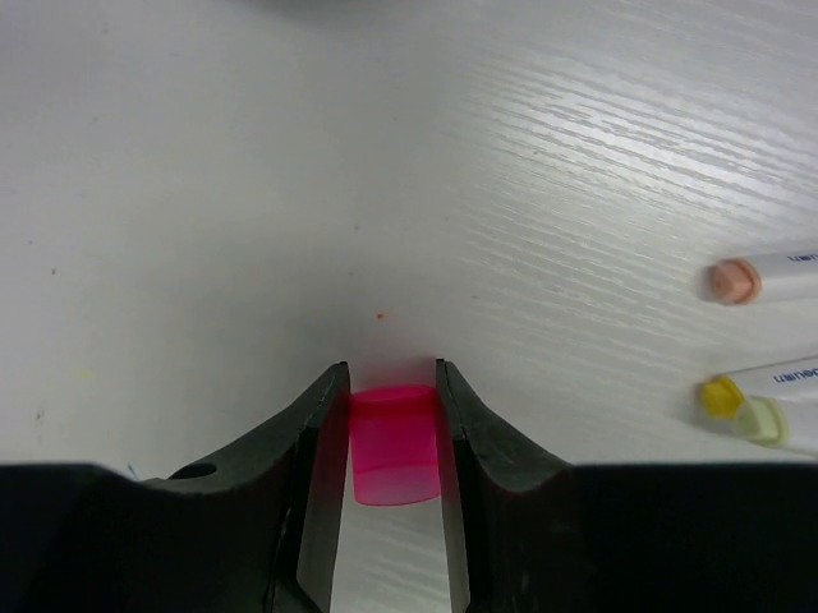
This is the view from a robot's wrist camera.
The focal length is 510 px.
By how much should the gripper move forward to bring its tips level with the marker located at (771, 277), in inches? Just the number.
0.4
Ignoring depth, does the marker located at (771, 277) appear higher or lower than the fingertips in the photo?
higher
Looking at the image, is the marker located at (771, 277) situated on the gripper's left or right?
right
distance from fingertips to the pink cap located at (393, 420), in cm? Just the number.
1.3
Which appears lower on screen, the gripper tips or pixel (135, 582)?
pixel (135, 582)
